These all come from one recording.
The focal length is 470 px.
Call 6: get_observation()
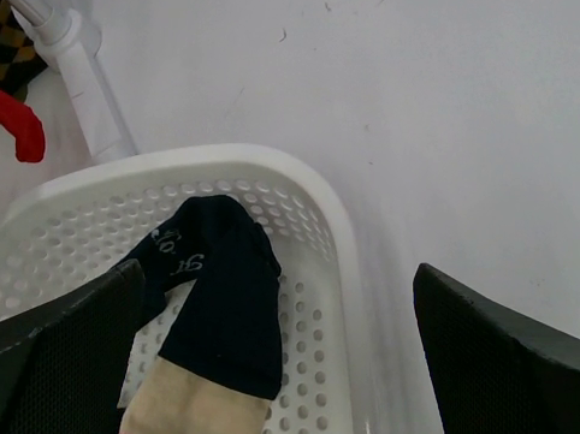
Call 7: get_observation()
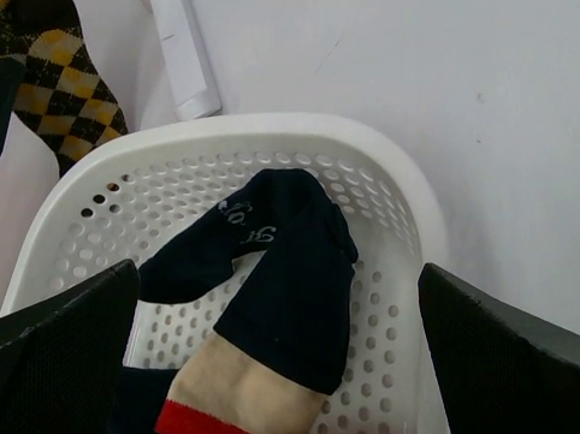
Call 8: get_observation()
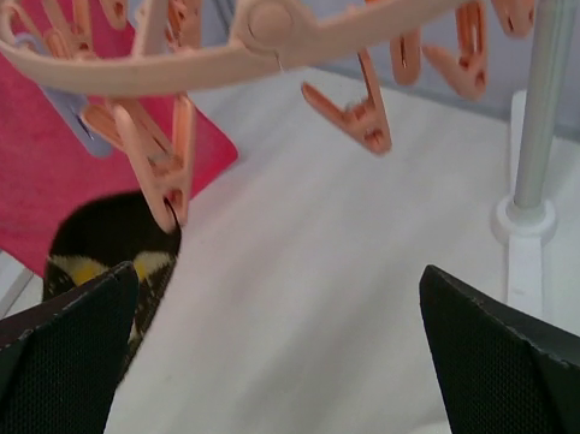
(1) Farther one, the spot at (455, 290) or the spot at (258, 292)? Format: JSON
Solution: {"value": "spot at (258, 292)"}
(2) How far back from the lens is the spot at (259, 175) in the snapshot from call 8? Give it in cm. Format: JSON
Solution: {"value_cm": 64.0}
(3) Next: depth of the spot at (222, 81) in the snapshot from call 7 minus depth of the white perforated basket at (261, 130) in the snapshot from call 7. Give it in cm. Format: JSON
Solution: {"value_cm": 15.0}
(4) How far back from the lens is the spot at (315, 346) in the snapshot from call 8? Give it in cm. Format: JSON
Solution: {"value_cm": 47.1}
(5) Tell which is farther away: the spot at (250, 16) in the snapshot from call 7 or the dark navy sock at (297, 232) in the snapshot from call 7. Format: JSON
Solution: {"value": "spot at (250, 16) in the snapshot from call 7"}
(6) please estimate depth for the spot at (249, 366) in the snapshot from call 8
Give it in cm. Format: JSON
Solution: {"value_cm": 47.7}
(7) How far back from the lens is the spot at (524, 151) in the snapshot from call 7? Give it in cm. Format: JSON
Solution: {"value_cm": 25.1}
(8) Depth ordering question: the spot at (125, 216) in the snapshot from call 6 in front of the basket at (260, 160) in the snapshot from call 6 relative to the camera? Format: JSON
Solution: {"value": false}
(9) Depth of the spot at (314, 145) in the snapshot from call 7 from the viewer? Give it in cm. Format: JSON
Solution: {"value_cm": 21.3}
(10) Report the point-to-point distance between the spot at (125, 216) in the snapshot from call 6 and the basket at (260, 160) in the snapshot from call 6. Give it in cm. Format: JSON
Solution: {"value_cm": 10.6}
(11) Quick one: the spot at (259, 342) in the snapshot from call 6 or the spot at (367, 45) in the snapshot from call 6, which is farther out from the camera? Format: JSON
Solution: {"value": "spot at (367, 45) in the snapshot from call 6"}
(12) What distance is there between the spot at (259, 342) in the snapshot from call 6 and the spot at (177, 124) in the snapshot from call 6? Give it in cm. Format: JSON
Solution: {"value_cm": 20.7}
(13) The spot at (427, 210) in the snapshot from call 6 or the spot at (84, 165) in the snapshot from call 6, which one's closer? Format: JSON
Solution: {"value": "spot at (427, 210) in the snapshot from call 6"}
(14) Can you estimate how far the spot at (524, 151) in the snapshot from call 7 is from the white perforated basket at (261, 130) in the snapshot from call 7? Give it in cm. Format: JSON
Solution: {"value_cm": 14.2}
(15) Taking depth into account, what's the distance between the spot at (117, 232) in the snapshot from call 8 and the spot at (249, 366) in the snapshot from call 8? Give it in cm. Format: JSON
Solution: {"value_cm": 29.8}
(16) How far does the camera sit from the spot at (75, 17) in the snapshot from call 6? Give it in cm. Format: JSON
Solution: {"value_cm": 44.1}
